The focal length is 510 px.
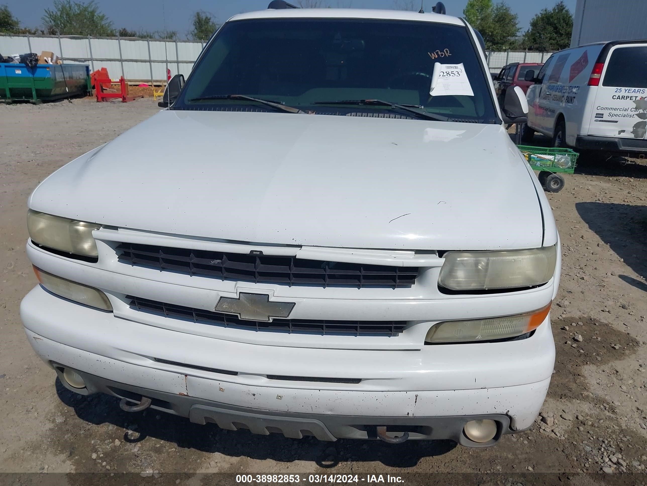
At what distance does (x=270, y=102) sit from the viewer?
9.73ft

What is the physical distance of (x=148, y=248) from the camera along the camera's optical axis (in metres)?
1.87

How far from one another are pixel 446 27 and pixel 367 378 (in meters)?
2.44

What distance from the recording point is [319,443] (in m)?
2.47

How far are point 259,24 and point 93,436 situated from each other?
2.63 meters

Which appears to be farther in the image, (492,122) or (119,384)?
(492,122)

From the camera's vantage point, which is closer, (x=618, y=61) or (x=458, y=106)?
(x=458, y=106)

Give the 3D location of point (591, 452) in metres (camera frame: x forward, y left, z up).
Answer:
(2.43, -1.27, -1.00)

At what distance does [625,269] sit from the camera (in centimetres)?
463

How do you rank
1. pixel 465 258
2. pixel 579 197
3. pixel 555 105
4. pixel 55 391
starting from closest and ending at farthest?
pixel 465 258, pixel 55 391, pixel 579 197, pixel 555 105

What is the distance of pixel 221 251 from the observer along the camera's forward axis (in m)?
1.73

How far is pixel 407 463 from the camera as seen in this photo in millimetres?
2342

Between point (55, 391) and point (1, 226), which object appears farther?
point (1, 226)

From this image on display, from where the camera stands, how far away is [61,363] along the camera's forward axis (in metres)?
2.04

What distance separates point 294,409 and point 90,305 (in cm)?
91

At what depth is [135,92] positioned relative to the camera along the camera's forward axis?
25.6 m

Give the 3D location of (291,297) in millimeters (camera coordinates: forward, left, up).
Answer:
(1733, 108, -186)

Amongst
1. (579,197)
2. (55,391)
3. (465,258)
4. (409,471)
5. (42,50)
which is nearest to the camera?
(465,258)

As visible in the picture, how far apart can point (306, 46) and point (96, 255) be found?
1932 mm

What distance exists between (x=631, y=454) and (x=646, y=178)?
7280mm

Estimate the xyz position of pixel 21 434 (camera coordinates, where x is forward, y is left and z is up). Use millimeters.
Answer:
(2473, 1459, -925)

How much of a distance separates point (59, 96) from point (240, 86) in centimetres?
2148

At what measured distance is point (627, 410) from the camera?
2742 millimetres
